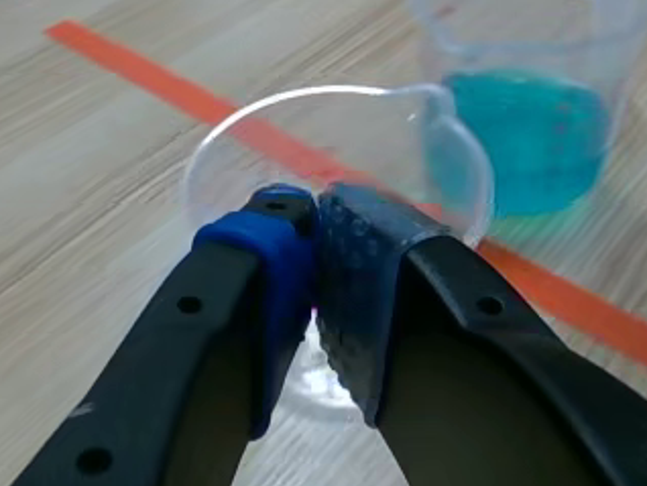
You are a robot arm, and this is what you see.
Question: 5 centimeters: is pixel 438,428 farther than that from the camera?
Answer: yes

